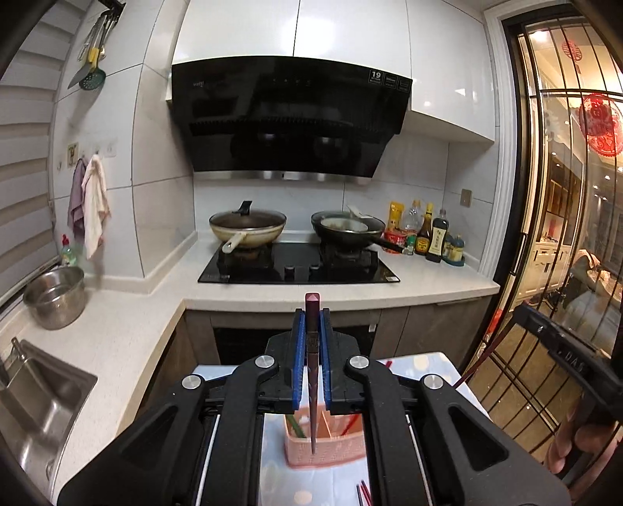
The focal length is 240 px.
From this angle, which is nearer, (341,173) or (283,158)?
(283,158)

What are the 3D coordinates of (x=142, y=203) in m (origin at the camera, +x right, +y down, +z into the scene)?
(-0.544, -0.157, 0.617)

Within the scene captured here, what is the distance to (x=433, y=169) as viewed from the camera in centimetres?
125.3

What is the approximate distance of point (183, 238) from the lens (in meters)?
1.01

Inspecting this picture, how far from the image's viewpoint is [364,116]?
0.79 metres

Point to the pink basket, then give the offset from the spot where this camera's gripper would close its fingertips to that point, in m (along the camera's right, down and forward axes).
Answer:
[327, 452], offset (0.024, 0.272, 0.142)

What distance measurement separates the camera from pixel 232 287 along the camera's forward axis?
2.546 feet

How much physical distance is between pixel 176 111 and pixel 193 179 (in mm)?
451

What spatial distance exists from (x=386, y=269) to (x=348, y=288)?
0.812 feet

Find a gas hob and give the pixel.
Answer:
(297, 262)

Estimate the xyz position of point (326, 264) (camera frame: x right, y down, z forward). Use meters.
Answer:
(0.060, 0.050, 0.995)

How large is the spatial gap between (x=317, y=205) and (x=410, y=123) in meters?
0.64

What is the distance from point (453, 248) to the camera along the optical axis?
3.571ft

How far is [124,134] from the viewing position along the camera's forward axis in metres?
0.48

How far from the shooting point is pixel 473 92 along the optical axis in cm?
72.8

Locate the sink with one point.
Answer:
(39, 393)

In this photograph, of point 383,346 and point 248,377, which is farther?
point 383,346

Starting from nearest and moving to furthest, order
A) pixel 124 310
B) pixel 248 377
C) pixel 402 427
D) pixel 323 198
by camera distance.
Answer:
pixel 402 427 → pixel 248 377 → pixel 124 310 → pixel 323 198

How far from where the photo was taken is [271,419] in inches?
15.49

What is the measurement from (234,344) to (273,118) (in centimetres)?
83.4
